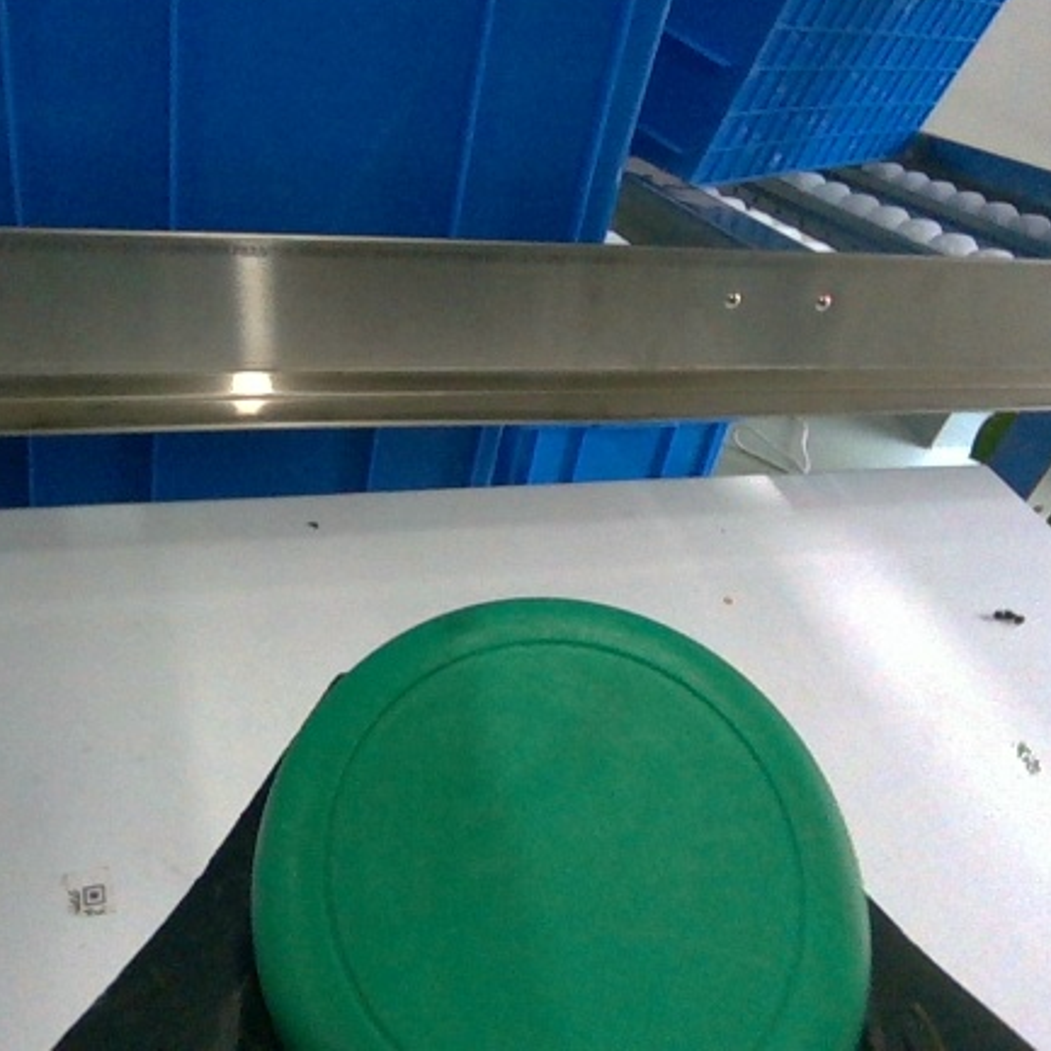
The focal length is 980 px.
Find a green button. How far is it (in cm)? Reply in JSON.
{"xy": [557, 833], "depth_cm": 6.6}
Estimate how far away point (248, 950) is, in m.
0.06
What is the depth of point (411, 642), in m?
0.07
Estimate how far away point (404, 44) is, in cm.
41.8
